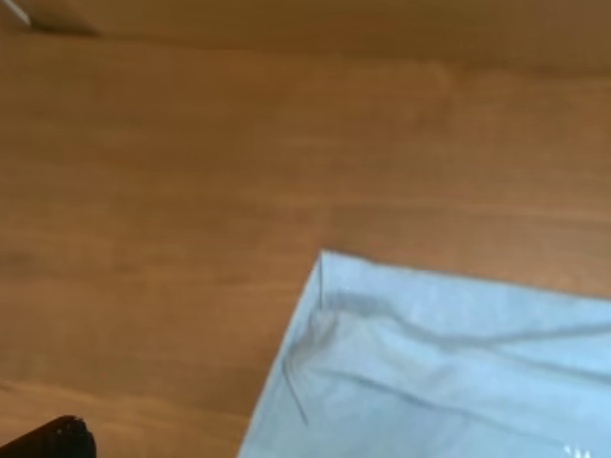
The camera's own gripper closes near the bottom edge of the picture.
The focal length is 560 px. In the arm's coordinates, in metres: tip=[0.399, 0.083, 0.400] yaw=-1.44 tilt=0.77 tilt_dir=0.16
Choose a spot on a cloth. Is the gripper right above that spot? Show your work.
Cloth: at (463, 393)
Spot straight below the gripper: (378, 438)
Error right in the image: about 0.074 m
Error up in the image: about 0.038 m
Image right, in the arm's axes = (cos(yaw), sin(yaw)) = (cos(-1.44), sin(-1.44)) = (0.130, -0.991)
Image up, in the arm's axes = (-sin(yaw), cos(yaw)) = (0.991, 0.130)
Move = error right * image right + error up * image up = 0.074 * (0.130, -0.991) + 0.038 * (0.991, 0.130) = (0.047, -0.068) m
New position = tip + move = (0.399, 0.083) + (0.047, -0.068) = (0.446, 0.015) m
Length of the move = sqrt(0.047^2 + (-0.068)^2) = 0.083 m
Lined up (within 0.02 m)? 0.083 >= 0.02, so no
